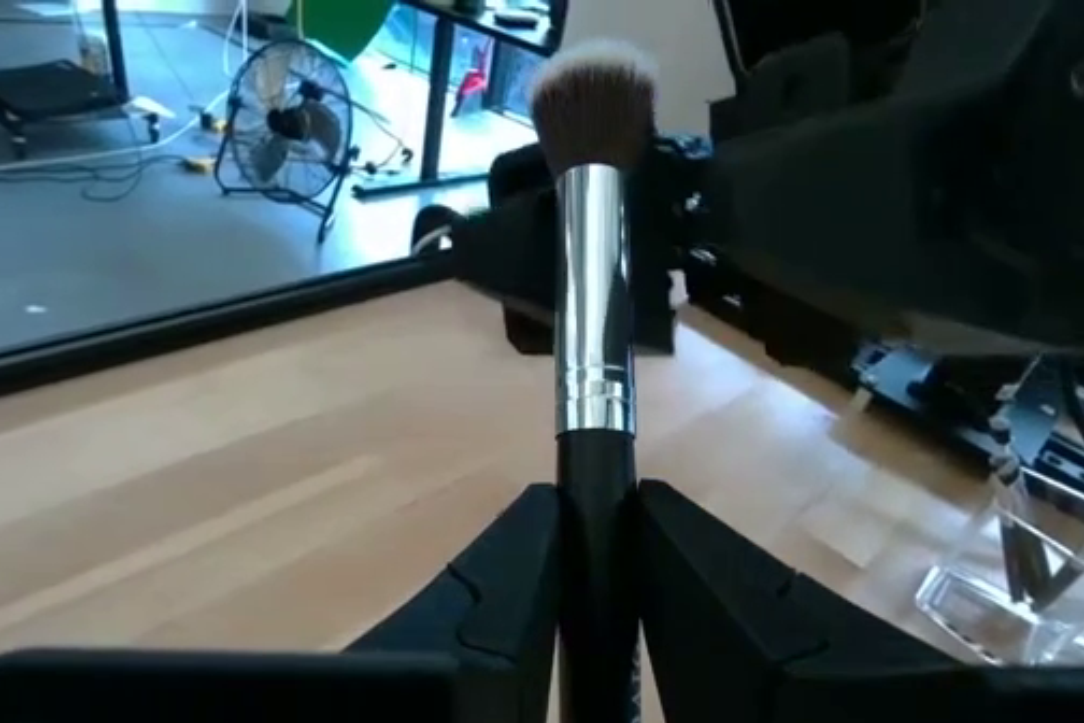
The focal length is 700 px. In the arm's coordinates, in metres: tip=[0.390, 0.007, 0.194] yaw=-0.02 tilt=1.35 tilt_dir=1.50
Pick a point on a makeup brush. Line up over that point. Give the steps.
Makeup brush: pixel (592, 302)
Going straight down, the gripper lands at: (574, 516)
Offset right in the image: about -0.006 m (as if seen from straight overhead; perspective puts the point's pixel right of the landing spot)
Offset up in the image: about 0.011 m
Image right, in the arm's axes = (cos(yaw), sin(yaw)) = (cos(-0.02), sin(-0.02)) = (1.000, -0.020)
Image up, in the arm's axes = (-sin(yaw), cos(yaw)) = (0.020, 1.000)
Move = offset right * image right + offset up * image up = -0.006 * (1.000, -0.020) + 0.011 * (0.020, 1.000) = (-0.006, 0.011) m
Goal = tip + move = (0.390, 0.007) + (-0.006, 0.011) = (0.384, 0.018) m
Length of the move = sqrt((-0.006)^2 + 0.011^2) = 0.013 m
Lined up already (within 0.02 m)? 0.013 < 0.02, so yes
